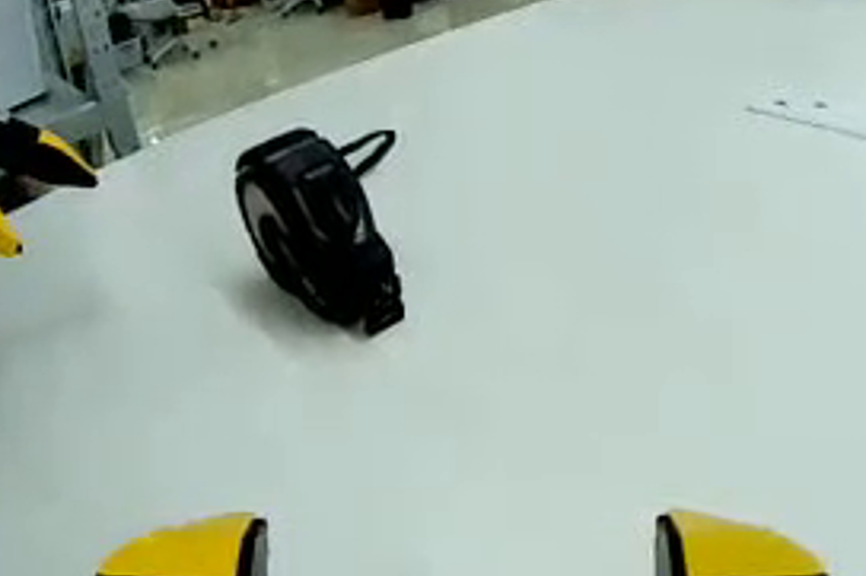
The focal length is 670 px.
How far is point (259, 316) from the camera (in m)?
0.341
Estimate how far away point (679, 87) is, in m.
0.576
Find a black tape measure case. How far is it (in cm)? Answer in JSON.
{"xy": [304, 205], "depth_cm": 30.4}
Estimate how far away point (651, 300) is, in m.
0.313
